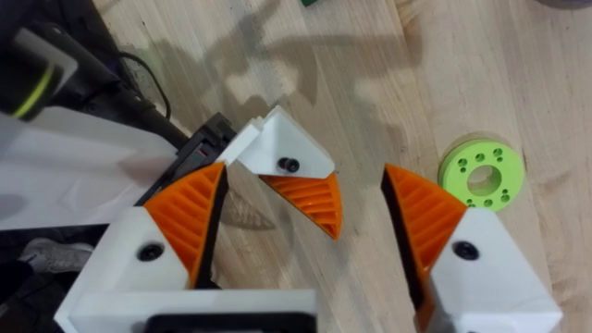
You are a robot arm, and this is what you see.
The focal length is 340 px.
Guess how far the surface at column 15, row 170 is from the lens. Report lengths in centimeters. 12.6 cm.
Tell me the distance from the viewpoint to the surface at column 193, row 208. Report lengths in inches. Roughly 5.6 in from the viewpoint.
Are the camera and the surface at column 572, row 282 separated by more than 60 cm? no
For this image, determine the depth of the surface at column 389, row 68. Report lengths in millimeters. The depth is 363 mm.
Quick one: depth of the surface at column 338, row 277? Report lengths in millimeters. About 449 mm.
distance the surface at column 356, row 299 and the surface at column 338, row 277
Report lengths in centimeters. Best guess: 4.4 cm.
